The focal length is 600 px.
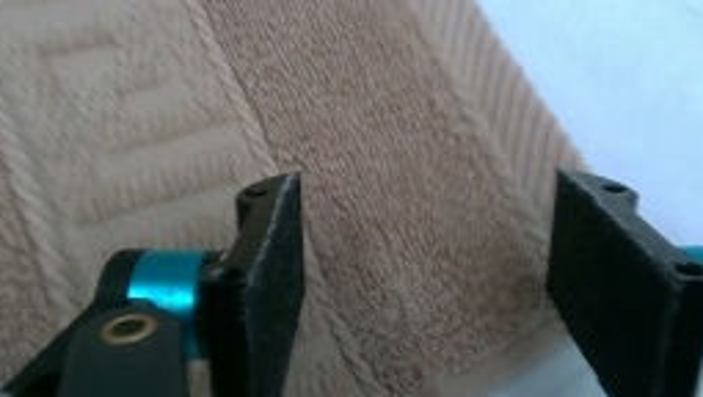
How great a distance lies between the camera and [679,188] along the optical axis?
0.110 metres

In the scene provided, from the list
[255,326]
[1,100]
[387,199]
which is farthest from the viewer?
[1,100]

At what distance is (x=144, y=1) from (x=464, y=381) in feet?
0.333

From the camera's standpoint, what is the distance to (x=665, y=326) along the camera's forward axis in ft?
0.211

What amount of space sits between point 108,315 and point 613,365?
2.39 inches

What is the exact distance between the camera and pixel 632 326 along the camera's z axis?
0.070 metres

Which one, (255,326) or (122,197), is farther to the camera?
(122,197)

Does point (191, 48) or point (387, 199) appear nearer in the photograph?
point (387, 199)

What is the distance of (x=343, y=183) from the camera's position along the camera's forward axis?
0.330 feet

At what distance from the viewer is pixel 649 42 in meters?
0.123

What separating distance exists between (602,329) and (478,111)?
0.042 meters

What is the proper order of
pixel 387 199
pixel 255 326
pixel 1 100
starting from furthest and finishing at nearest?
1. pixel 1 100
2. pixel 387 199
3. pixel 255 326

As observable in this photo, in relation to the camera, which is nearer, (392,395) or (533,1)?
(392,395)

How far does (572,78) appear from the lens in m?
0.122

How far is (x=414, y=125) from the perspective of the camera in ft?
0.337

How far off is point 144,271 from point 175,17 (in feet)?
0.222

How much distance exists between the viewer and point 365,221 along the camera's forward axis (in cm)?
9.7

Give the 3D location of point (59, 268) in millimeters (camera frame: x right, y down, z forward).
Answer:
(-49, 12, 101)

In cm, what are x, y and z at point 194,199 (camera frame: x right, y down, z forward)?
(-2.7, 0.0, 10.4)

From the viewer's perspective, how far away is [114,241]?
0.102m

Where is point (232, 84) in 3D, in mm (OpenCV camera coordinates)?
(-23, -22, 115)
